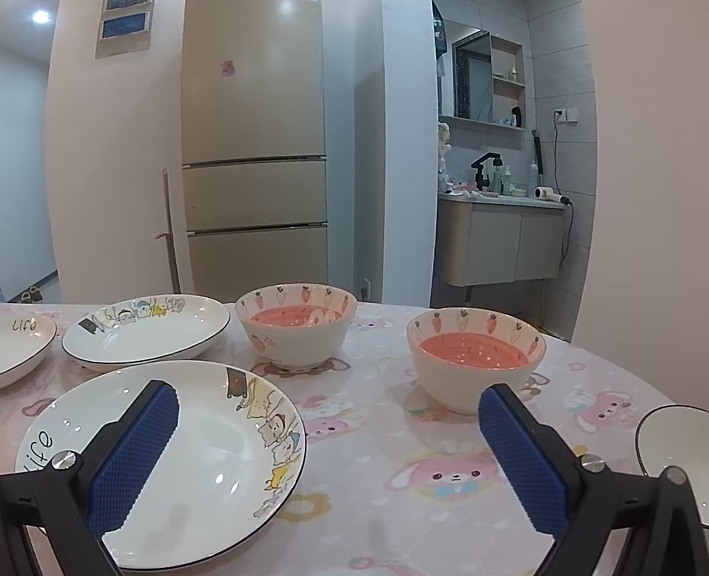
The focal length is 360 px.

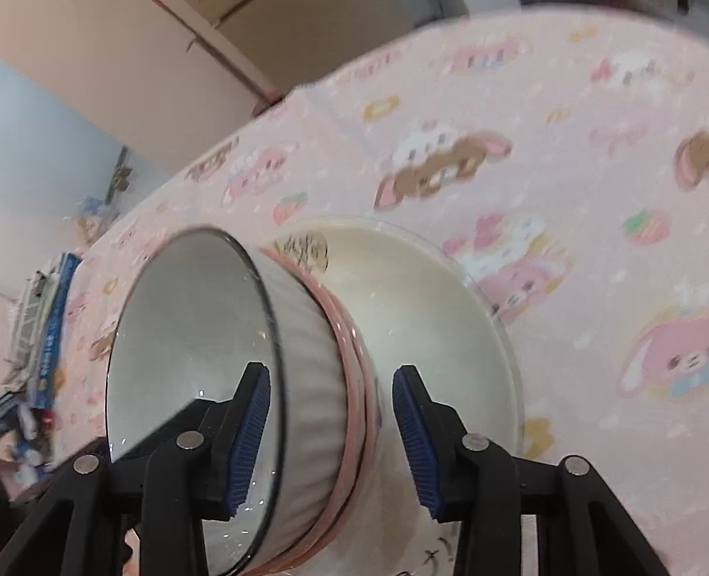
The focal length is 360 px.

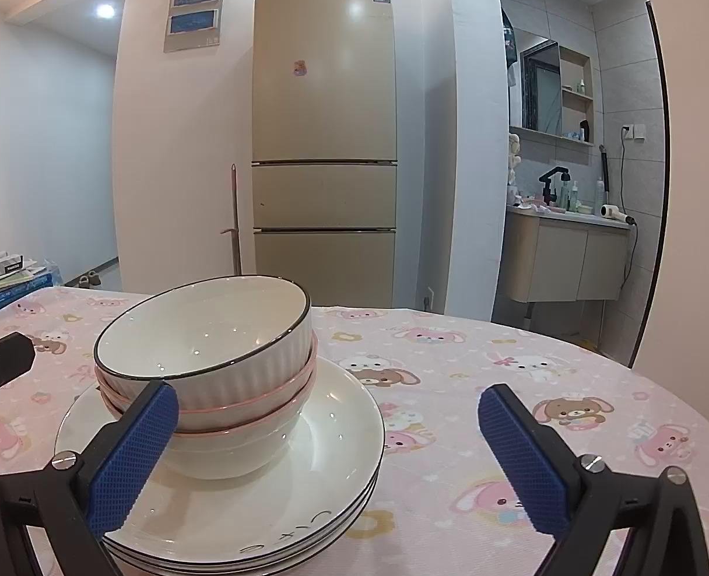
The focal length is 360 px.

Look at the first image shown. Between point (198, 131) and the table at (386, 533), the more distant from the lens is point (198, 131).
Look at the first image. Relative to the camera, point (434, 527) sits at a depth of 17 cm.
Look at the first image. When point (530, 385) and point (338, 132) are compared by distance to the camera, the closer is point (530, 385).
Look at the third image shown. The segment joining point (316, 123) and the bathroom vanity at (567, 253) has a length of 123 cm.
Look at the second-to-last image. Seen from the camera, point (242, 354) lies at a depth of 15 cm.
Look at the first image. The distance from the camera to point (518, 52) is 170 cm.
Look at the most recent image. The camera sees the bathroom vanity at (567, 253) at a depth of 145 cm.
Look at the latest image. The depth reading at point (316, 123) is 115 cm.
